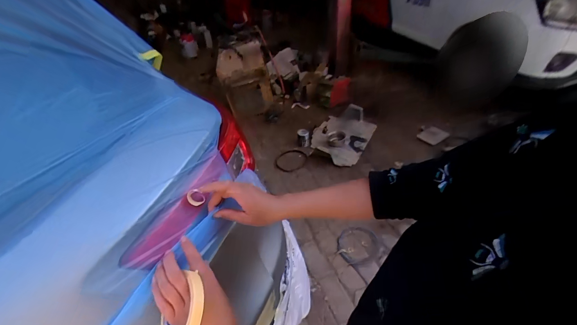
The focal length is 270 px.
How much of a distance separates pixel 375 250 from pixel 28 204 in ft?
5.29

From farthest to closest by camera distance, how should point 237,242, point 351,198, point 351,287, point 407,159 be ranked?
point 407,159 → point 351,287 → point 237,242 → point 351,198

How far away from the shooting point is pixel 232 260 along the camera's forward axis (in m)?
0.77

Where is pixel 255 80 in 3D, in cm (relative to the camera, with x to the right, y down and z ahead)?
(-33.8, -82.7, 272.8)

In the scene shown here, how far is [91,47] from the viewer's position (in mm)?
458

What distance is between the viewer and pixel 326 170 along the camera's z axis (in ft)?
7.04

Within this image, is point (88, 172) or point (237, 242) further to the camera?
point (237, 242)

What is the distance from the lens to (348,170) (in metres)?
2.20

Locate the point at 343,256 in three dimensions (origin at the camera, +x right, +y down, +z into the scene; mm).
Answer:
(340, 573, 1648)

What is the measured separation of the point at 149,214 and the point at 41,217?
0.14m

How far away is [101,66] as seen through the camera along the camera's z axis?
1.522ft

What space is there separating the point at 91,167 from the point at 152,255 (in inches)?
6.36

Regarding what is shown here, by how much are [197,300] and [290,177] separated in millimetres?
1753

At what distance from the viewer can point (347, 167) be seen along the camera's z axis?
219.6cm

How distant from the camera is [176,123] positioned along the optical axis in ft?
1.62

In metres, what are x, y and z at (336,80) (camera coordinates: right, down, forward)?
(0.498, -0.861, 2.811)

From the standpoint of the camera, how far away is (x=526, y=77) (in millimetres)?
2184

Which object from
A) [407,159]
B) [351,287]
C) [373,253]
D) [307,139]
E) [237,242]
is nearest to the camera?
[237,242]

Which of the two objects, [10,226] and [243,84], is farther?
[243,84]

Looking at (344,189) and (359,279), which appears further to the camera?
(359,279)

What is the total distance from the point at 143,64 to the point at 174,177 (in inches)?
10.43

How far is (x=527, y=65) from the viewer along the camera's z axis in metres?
2.06

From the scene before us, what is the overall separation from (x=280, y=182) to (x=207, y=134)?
1581 mm
